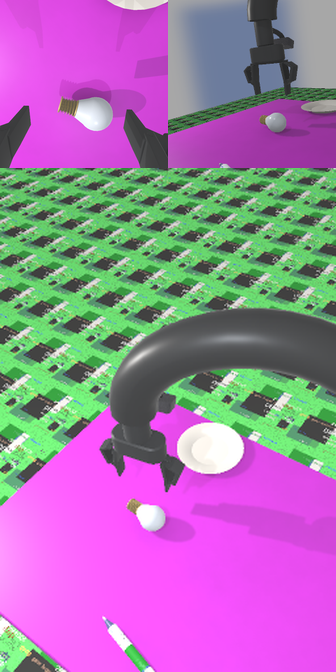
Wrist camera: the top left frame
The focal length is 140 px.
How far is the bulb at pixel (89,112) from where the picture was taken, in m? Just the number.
0.193
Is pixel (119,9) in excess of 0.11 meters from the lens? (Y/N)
Y
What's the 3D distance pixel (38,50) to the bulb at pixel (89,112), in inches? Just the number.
4.6
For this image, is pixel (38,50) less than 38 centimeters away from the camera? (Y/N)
Y
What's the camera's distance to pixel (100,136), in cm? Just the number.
26.0
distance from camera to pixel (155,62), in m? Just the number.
0.213
